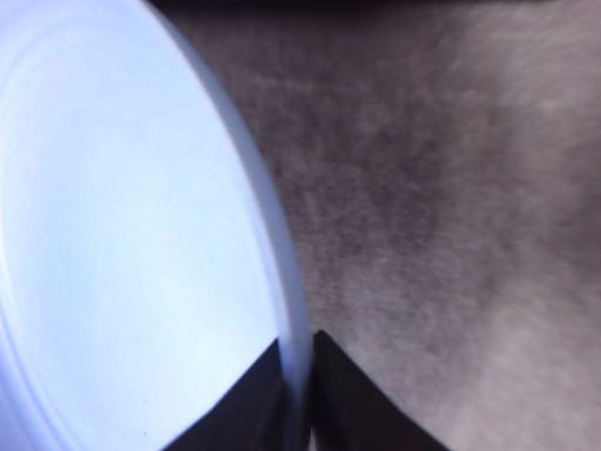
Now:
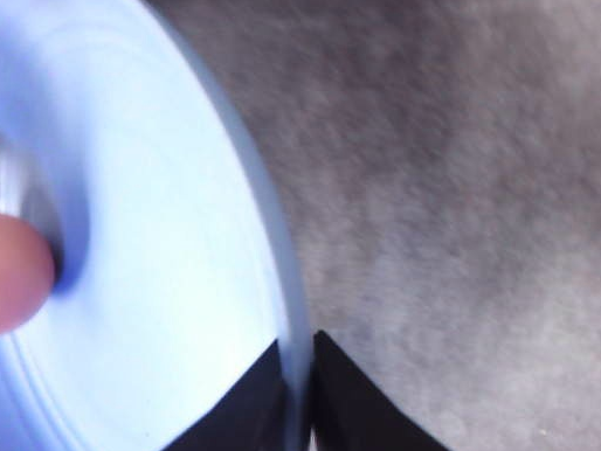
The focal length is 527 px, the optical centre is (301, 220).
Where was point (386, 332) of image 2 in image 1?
hidden
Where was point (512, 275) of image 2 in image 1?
[492, 381]
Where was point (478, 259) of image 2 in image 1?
[457, 360]
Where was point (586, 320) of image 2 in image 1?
[565, 439]
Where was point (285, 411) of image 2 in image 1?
on the gripper
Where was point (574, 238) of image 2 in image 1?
[559, 354]
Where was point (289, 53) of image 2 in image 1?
[268, 113]
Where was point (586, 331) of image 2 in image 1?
[565, 450]
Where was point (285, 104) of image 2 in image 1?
hidden
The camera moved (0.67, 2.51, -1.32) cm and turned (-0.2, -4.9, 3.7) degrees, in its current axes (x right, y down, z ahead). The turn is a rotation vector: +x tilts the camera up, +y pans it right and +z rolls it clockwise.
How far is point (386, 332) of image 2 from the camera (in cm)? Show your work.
In image 1: hidden, so can't triangulate
Depth by eye: about 19.0 cm
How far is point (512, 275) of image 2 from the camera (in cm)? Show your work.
In image 1: (492, 381)
Lens distortion: small
Without the rotation = (492, 381) rotated by (0.2, 4.9, -3.7) degrees = (555, 370)
Parallax in y = 370 - 275 = 95 px
Pixels from centre = 370 - 220 = 150 px
Depth = (focal length * move down - pixels from centre * move ahead) / parallax = (527 * 2.51 - 150 * (-1.32)) / 95 = (1322.77 - (-198)) / 95 = 1520.77 / 95 = 16.0 cm
